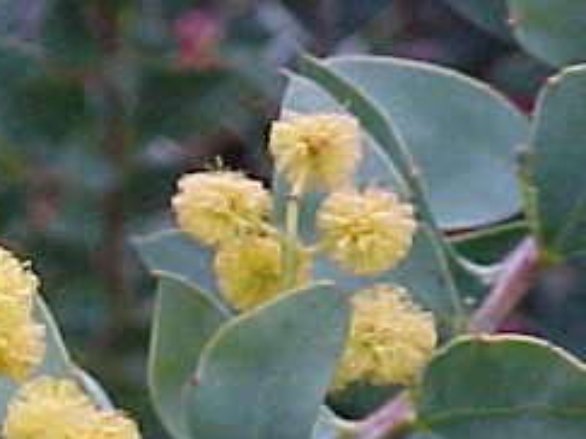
Depth estimate for the yellow flower cluster @ (336, 237), please. I need it in cm.
Answer: About 29.0 cm.
